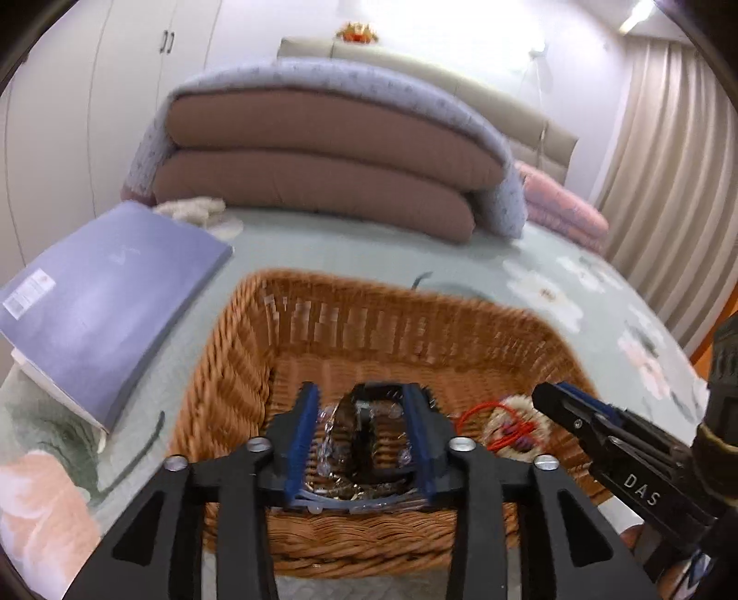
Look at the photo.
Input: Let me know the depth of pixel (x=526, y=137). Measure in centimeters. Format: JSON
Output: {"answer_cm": 124}
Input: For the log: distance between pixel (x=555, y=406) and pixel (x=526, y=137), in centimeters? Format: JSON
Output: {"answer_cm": 179}
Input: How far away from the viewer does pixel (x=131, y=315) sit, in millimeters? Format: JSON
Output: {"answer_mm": 183}
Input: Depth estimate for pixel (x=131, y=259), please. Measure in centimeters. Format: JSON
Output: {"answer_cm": 21}
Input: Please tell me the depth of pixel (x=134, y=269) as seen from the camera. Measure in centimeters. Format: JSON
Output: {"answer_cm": 21}
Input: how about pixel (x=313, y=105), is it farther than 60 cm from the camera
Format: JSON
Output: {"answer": false}
